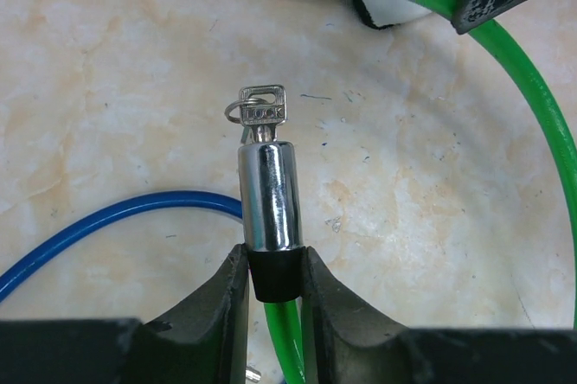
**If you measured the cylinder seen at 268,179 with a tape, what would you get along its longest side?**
about 3.9 cm

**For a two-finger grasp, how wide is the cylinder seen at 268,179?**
about 2.1 cm

